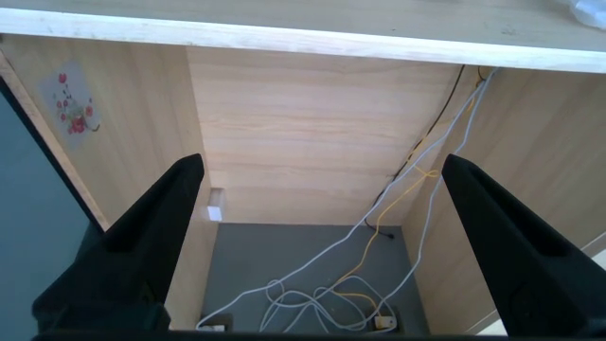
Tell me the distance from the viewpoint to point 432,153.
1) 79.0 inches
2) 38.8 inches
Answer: 2) 38.8 inches
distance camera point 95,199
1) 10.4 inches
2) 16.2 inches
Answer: 2) 16.2 inches
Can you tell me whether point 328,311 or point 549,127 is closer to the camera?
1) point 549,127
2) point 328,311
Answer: 1) point 549,127
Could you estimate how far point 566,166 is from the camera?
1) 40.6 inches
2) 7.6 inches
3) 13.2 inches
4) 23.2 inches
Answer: 4) 23.2 inches
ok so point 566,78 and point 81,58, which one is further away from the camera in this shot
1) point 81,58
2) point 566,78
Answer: 2) point 566,78
